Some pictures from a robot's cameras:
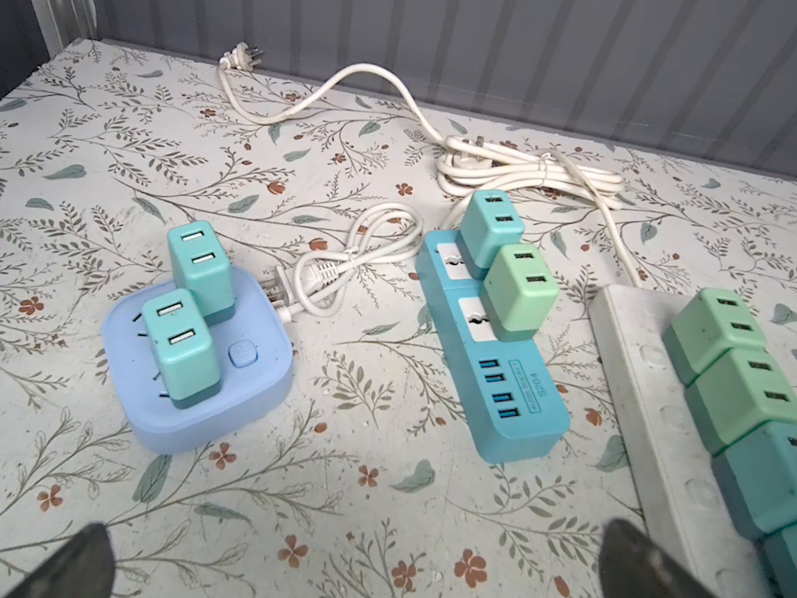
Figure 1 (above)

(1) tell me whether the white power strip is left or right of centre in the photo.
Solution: Right
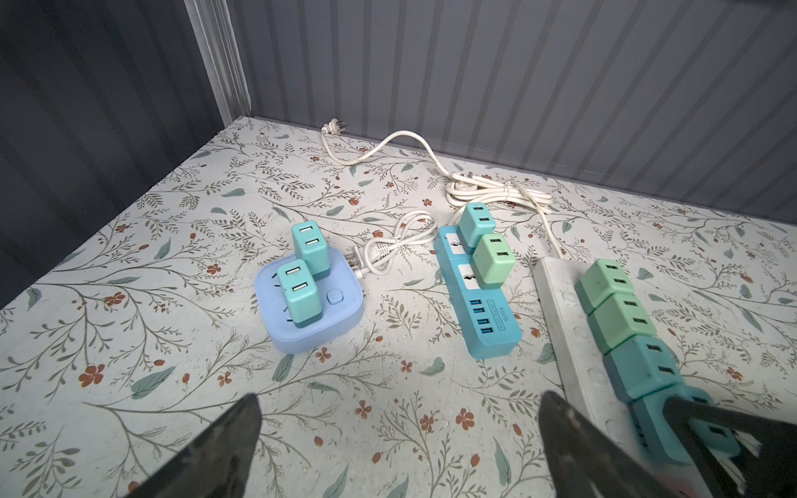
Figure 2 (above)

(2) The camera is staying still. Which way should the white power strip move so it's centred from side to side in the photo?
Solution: Left
